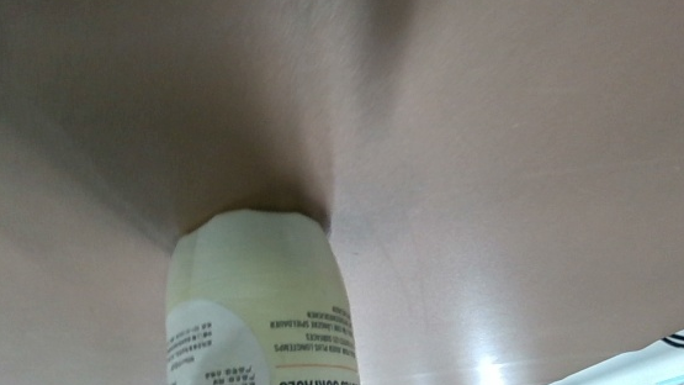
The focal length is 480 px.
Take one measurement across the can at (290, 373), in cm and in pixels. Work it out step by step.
Real span ≈ 6.8 cm
Opposite edges: (166, 373), (358, 373)
Apparent span = 358 - 166 = 192 px
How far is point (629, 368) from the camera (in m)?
0.84
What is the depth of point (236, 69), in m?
0.13
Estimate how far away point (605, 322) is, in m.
0.46
